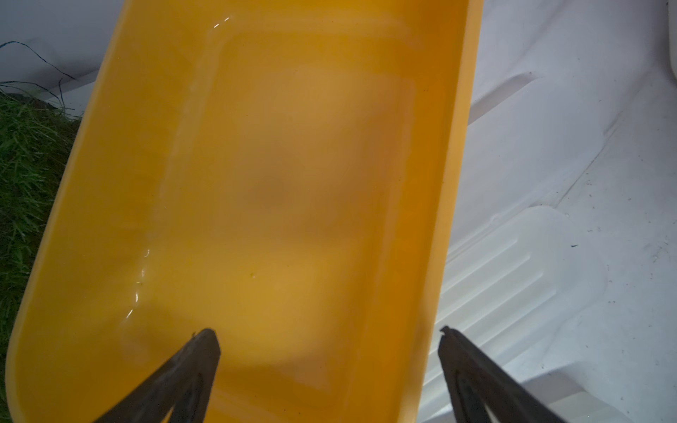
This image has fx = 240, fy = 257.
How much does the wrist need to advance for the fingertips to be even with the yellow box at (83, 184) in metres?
About 0.091 metres.
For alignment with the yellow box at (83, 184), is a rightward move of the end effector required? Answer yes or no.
No.
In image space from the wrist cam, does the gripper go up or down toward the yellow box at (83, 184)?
Up.
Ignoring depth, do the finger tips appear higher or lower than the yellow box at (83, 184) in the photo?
Lower.
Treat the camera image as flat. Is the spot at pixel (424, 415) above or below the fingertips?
Below.
